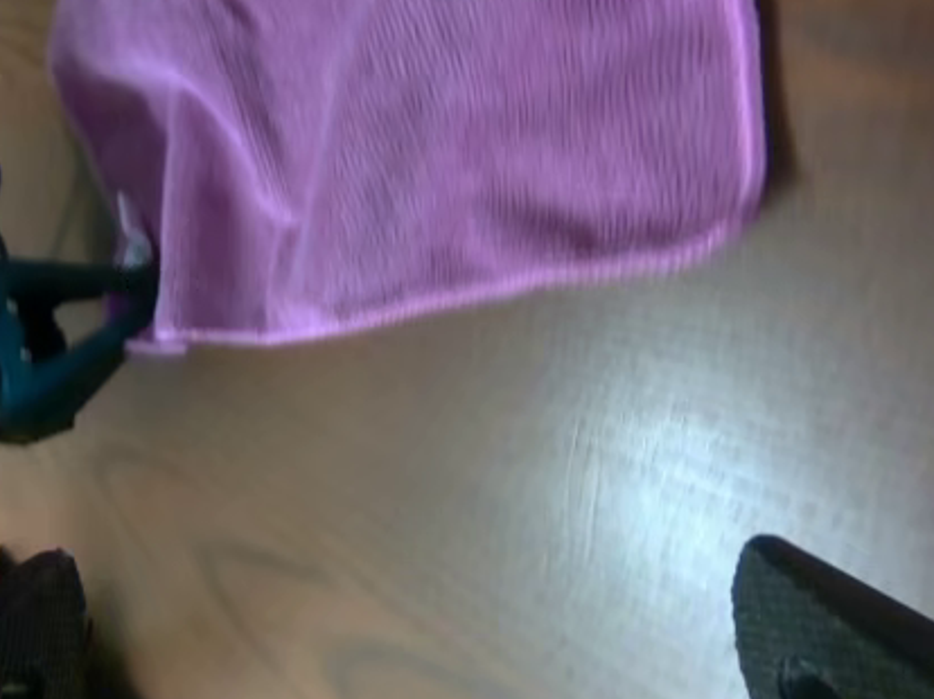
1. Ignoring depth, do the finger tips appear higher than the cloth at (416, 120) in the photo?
no
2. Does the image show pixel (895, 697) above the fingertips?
no
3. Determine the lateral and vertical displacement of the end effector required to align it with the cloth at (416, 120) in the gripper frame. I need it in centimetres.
right 0.6cm, up 4.0cm
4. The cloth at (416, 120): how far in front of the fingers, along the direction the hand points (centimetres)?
about 14.0cm
